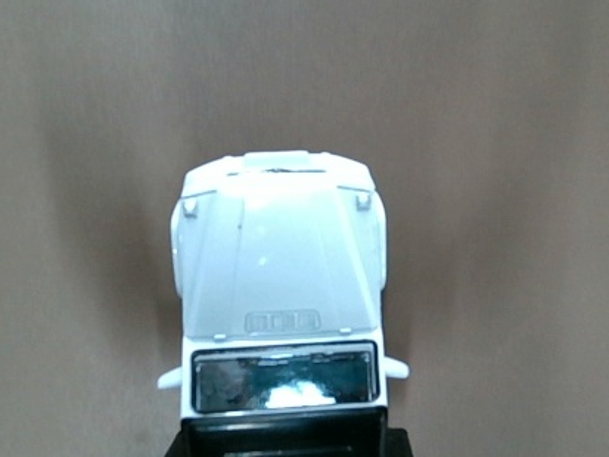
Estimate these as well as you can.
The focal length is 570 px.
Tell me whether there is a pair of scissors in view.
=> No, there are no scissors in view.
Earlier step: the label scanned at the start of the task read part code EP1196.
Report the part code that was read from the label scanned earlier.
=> The part code read from the label was EP1196.
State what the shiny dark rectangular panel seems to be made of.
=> It seems to be made of clear or tinted plastic.
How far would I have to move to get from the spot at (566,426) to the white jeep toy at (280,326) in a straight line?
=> 0.110 m.
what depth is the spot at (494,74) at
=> 0.155 m.
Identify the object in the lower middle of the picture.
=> It is a white toy vehicle that looks like a jeep.
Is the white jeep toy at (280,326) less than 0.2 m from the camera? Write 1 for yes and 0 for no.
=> 1
